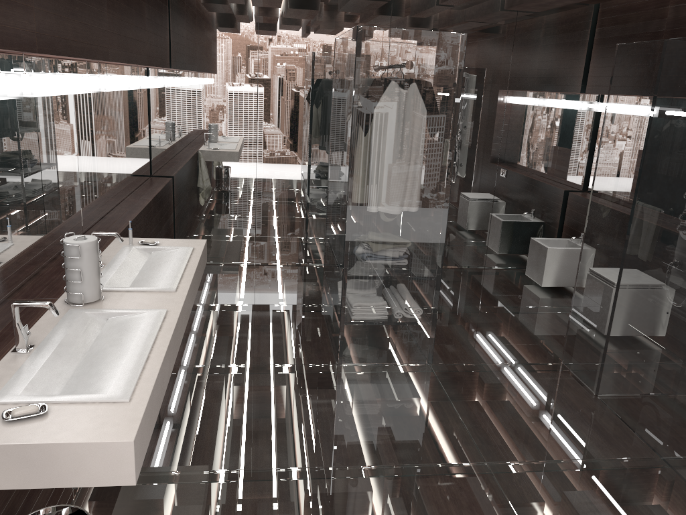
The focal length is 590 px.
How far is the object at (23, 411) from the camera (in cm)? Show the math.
Edges: (11, 414), (39, 408)
Real size ≈ 7.7 cm
Size in pixels = √((39 − 11)² + (414 − 408)²) = 29 px
Distance = focal length × real size / size in pixels = 590 × 7.7 / 29 = 156.7 cm
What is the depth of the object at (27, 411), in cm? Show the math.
Edges: (2, 416), (47, 407)
Real size ≈ 12.1 cm
Size in pixels = √((47 − 2)² + (416 − 407)²) = 46 px
Distance = focal length × real size / size in pixels = 590 × 12.1 / 46 = 155.2 cm
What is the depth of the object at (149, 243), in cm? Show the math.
Edges: (138, 242), (158, 243)
Real size ≈ 10.9 cm
Size in pixels = √((158 − 138)² + (243 − 242)²) = 20 px
Distance = focal length × real size / size in pixels = 590 × 10.9 / 20 = 321.6 cm
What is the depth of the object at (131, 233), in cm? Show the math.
Edges: (130, 220), (131, 245)
Real size ≈ 13.2 cm
Size in pixels = √((131 − 130)² + (245 − 220)²) = 25 px
Distance = focal length × real size / size in pixels = 590 × 13.2 / 25 = 311.5 cm
